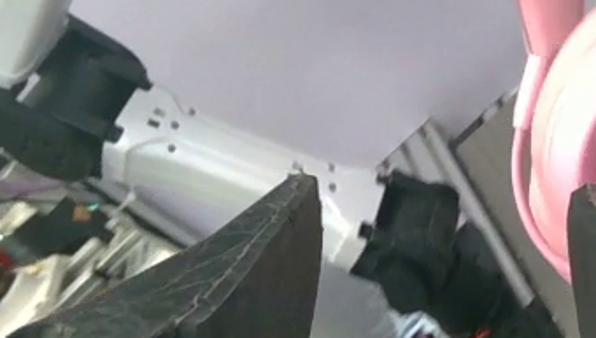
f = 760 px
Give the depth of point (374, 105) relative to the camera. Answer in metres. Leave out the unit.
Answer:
0.879
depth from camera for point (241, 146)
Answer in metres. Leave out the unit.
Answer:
0.564
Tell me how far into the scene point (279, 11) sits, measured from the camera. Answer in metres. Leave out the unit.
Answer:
0.809
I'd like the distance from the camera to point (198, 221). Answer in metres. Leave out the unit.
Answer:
0.809
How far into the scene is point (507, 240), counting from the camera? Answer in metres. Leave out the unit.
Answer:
0.673
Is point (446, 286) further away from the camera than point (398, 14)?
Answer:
No
